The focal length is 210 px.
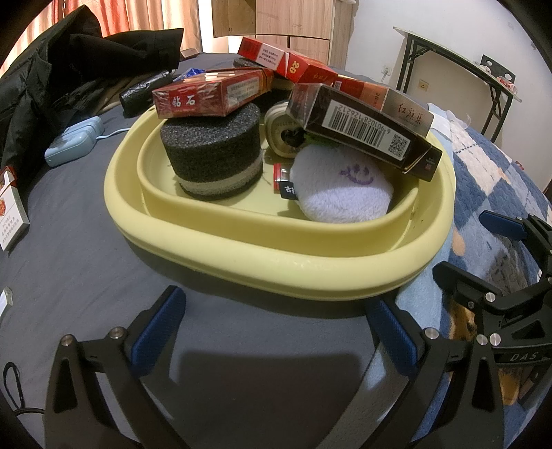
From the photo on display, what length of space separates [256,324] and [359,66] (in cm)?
213.6

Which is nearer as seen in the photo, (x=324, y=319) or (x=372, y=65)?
(x=324, y=319)

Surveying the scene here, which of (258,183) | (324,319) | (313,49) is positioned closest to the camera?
(324,319)

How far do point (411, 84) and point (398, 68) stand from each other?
0.588 ft

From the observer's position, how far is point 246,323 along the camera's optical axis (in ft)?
0.345

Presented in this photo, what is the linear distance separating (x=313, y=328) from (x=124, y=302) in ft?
0.378

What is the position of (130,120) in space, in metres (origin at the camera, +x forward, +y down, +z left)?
(0.221, -0.152, 0.201)

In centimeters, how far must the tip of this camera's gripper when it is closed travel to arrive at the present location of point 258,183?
7.1

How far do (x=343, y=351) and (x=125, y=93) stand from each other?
36.9cm

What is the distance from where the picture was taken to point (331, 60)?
1252mm

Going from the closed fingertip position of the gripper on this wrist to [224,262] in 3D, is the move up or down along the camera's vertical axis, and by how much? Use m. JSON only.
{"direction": "up", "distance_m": 0.022}

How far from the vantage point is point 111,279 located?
4.31 inches

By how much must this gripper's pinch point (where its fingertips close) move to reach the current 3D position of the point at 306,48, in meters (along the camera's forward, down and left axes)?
(1.101, -1.466, -0.267)

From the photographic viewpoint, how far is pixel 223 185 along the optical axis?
0.131m

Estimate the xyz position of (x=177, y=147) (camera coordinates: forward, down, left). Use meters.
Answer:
(0.107, -0.046, 0.055)

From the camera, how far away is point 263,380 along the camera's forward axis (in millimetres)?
89

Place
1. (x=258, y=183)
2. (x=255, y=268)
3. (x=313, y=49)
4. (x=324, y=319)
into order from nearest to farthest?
1. (x=255, y=268)
2. (x=324, y=319)
3. (x=258, y=183)
4. (x=313, y=49)

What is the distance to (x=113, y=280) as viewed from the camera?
0.359ft

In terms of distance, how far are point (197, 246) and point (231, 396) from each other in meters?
0.080

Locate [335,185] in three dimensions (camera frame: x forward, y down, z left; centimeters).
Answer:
(11.0, -2.3, -3.4)

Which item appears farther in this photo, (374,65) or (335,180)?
(374,65)

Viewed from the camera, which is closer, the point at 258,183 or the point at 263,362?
the point at 263,362

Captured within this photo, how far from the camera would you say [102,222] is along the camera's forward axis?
0.436ft

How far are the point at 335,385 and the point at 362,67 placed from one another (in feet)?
7.052

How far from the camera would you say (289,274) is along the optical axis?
0.246 ft

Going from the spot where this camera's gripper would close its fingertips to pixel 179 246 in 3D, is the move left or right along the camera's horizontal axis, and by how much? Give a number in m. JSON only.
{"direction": "left", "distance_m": 0.038}

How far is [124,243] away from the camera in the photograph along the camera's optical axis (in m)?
0.125
